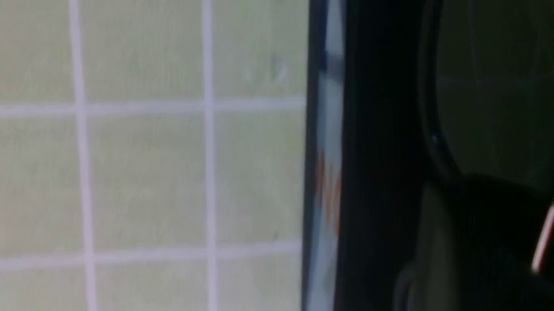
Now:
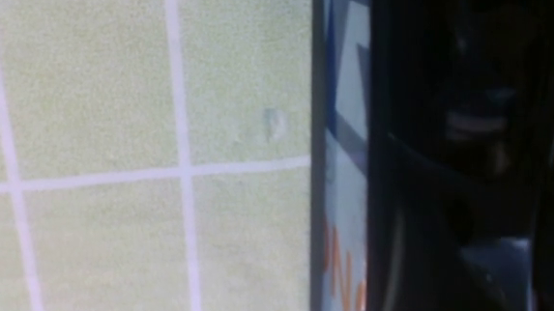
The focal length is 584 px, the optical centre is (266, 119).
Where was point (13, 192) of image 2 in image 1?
[76, 112]
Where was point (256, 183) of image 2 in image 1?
[266, 118]
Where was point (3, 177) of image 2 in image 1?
[72, 100]
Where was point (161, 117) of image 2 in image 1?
[194, 58]
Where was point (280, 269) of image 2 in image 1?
[283, 196]
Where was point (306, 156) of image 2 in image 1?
[303, 98]
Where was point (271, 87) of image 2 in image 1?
[280, 39]
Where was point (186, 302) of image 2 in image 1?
[204, 219]
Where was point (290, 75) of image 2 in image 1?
[295, 30]
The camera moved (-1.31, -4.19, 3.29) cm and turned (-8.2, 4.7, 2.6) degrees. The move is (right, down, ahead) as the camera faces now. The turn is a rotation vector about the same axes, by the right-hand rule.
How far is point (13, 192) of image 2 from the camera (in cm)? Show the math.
In image 1: (76, 112)
Lens distortion: small
With the camera's turn undone = (76, 112) rotated by (8.2, -4.7, -2.6) degrees = (17, 36)
Shift in y = 36 − 192 = -156 px
Pixels from centre = 36 − 119 = -83 px
Depth = (focal length × move down − pixels from centre × move ahead) / shift = (584 × (-4.19) − (-83) × 3.29) / (-156) = (-2446.96 − (-273.07)) / (-156) = -2173.89 / (-156) = 13.9 cm
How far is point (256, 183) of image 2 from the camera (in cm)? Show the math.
In image 1: (266, 118)
Lens distortion: small
With the camera's turn undone = (266, 118) rotated by (8.2, -4.7, -2.6) degrees = (216, 35)
Shift in y = 35 − 183 = -148 px
Pixels from centre = 35 − 119 = -84 px
Depth = (focal length × move down − pixels from centre × move ahead) / shift = (584 × (-4.19) − (-84) × 3.29) / (-148) = (-2446.96 − (-276.36)) / (-148) = -2170.6 / (-148) = 14.7 cm
